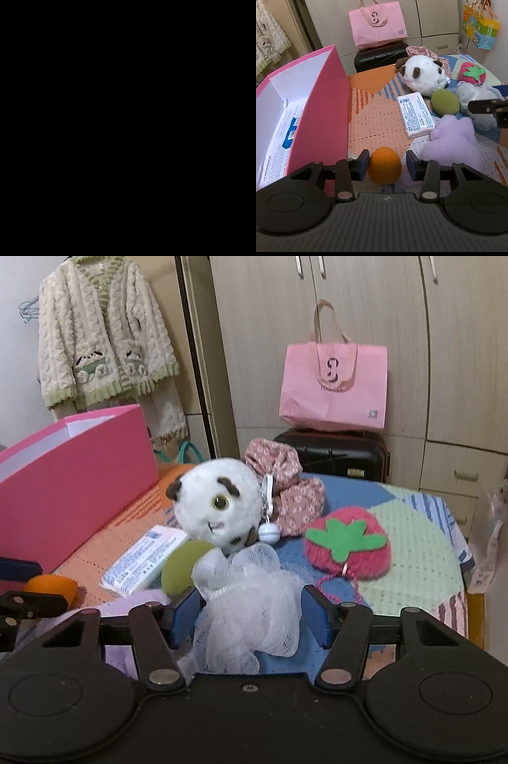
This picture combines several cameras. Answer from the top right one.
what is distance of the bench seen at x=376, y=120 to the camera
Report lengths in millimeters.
~247 millimeters
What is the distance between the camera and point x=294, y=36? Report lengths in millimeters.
~805 millimeters
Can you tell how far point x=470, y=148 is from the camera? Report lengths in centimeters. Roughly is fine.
~14 centimeters
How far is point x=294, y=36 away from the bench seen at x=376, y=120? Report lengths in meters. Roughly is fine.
~1.11 meters
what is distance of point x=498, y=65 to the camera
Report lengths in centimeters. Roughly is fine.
~59 centimeters
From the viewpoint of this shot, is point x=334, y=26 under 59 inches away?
yes
